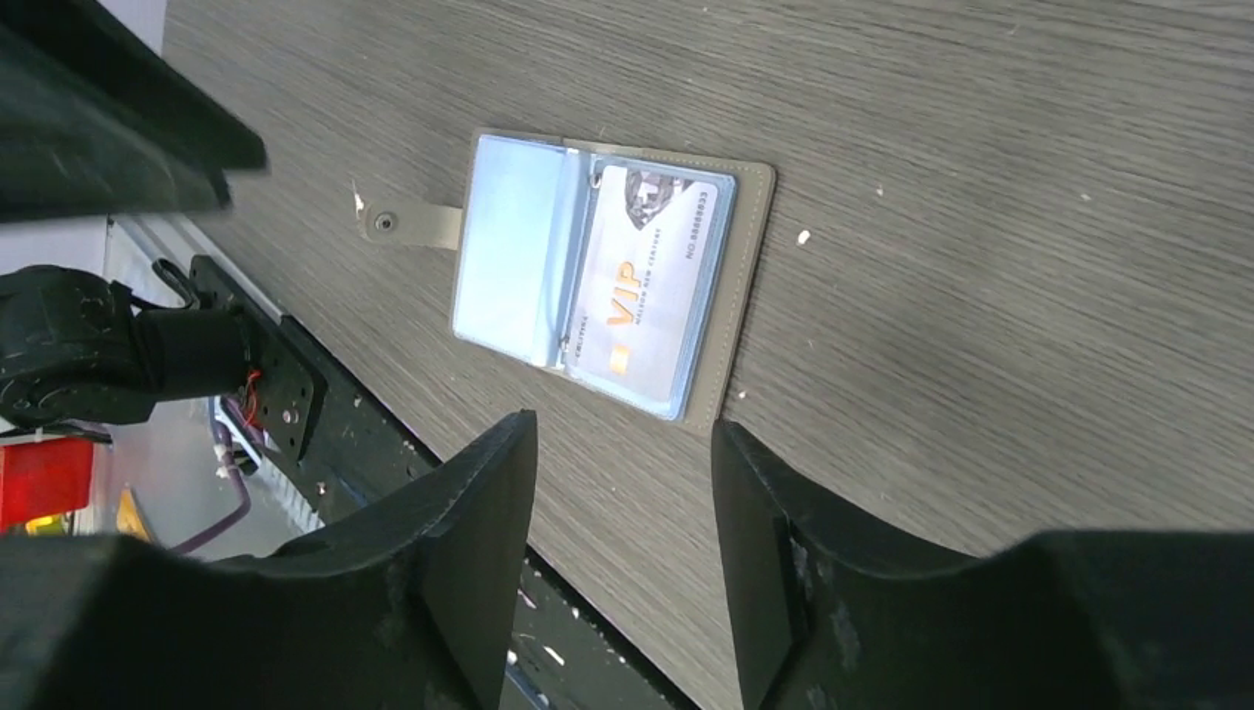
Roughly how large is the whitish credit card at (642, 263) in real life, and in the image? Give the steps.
Physical span: about 8.9 cm
Edges: (614, 389), (663, 171)
Span in pixels = sqrt((663 - 614)^2 + (389 - 171)^2) = 223 px
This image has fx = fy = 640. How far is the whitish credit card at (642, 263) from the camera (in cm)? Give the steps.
Depth = focal length * physical span / span in pixels = 640 * 8.9 / 223 = 25.5 cm
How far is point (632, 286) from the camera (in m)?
0.257
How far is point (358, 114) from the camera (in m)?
0.374
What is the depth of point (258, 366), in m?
0.450
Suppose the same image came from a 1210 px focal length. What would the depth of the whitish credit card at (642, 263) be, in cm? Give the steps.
Depth = focal length * physical span / span in pixels = 1210 * 8.9 / 223 = 48.3 cm
